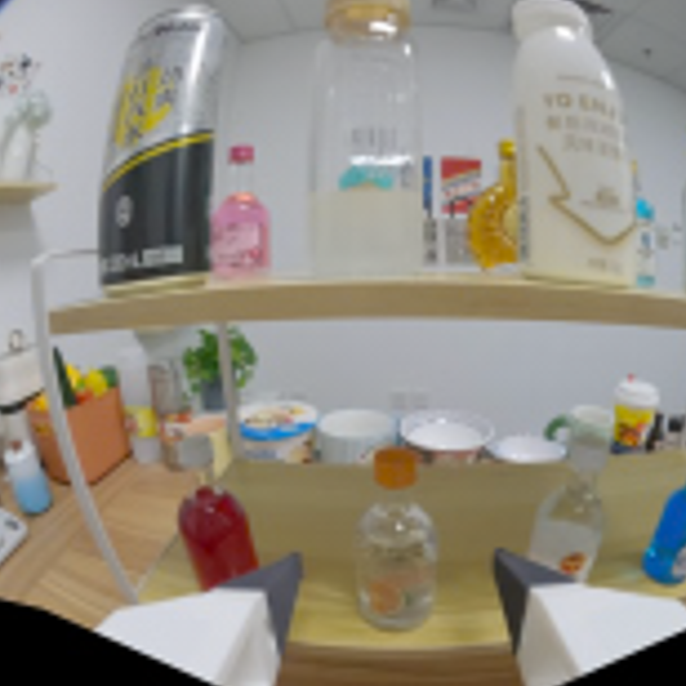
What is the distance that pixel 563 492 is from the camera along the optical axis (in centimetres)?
15.6

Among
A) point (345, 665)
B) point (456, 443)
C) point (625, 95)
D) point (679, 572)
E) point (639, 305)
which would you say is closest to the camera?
point (639, 305)

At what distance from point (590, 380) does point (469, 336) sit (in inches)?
30.38

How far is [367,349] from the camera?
79.38 inches

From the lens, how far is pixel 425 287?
0.365ft

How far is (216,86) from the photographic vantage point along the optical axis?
0.476ft

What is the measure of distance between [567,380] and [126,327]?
2.203 meters

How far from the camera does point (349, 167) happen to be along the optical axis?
0.423 ft

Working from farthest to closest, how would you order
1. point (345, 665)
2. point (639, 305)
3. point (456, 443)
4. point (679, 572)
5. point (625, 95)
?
point (625, 95) > point (456, 443) > point (345, 665) > point (679, 572) > point (639, 305)

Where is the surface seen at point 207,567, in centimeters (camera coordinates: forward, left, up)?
(16.7, 7.4, -11.3)

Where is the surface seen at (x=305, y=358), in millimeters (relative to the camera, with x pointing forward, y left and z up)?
(2072, 204, -81)

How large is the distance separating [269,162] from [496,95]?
1.274 meters

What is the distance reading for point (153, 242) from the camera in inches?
5.41

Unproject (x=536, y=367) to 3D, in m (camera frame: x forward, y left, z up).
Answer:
(1.901, -1.031, -0.120)

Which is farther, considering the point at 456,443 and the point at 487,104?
the point at 487,104

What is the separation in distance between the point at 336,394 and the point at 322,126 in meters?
1.987

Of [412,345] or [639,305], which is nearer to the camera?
[639,305]

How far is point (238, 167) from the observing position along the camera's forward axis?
0.252m

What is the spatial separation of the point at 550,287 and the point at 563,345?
207.7 cm

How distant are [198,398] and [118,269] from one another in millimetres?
1343

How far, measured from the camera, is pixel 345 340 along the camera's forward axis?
2.023m

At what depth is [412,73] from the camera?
0.125 m

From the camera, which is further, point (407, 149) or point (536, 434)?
point (536, 434)
